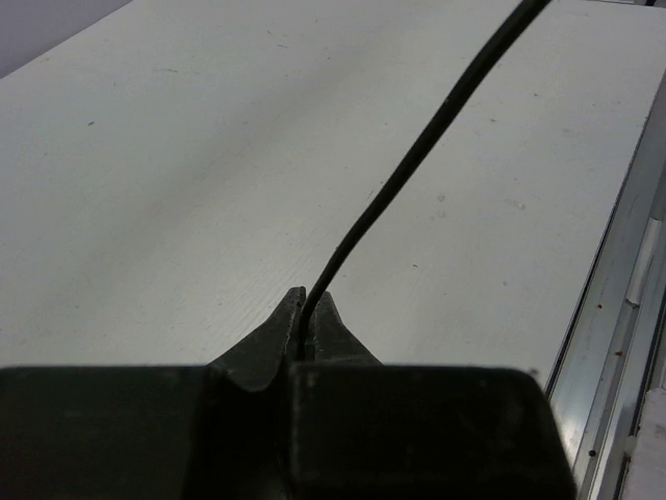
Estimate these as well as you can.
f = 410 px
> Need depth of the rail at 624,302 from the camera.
~24.1 cm
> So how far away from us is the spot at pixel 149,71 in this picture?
~48.7 cm
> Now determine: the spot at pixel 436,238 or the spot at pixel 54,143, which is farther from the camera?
The spot at pixel 54,143
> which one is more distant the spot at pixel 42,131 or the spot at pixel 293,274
The spot at pixel 42,131
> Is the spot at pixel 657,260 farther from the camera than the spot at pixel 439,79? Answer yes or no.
No
